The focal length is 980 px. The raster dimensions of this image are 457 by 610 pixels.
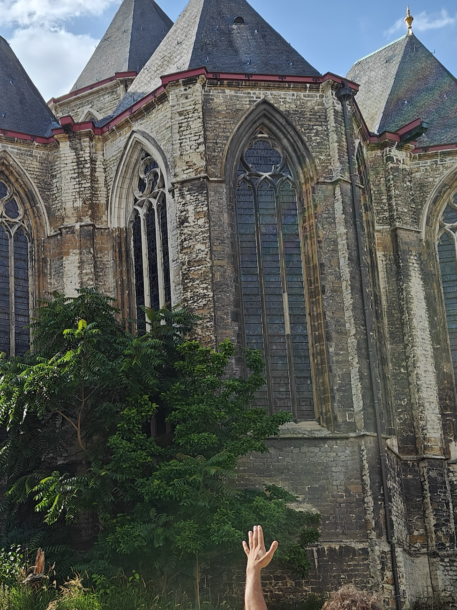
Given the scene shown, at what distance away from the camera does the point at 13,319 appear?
74.5ft

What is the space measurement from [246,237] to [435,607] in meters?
9.37

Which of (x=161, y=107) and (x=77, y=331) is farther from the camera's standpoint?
(x=161, y=107)

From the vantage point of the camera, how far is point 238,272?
2163 centimetres

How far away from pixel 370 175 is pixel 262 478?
30.6 ft

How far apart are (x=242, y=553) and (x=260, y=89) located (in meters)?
10.4

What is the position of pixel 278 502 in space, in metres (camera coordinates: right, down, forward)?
(0.93, 3.65, 17.99)

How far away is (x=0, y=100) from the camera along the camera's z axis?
25.3m

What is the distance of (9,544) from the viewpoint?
59.6 ft

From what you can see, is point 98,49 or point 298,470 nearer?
point 298,470

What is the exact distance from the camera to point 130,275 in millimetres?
23029

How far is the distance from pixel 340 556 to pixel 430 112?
44.8ft

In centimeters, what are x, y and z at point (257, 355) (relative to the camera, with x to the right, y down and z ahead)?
(53, 97, 1889)

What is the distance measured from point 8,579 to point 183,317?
255 inches

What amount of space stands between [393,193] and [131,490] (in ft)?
39.1

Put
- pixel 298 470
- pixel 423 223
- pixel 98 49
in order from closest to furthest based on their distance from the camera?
pixel 298 470, pixel 423 223, pixel 98 49

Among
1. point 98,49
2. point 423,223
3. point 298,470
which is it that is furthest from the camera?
point 98,49

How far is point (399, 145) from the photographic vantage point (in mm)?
26082

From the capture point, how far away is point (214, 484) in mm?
17022

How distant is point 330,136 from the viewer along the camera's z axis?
2260cm

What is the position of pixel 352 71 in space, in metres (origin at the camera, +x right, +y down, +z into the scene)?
(3.80, -7.24, 32.66)

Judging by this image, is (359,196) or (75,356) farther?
(359,196)

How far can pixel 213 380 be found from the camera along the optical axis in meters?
18.3
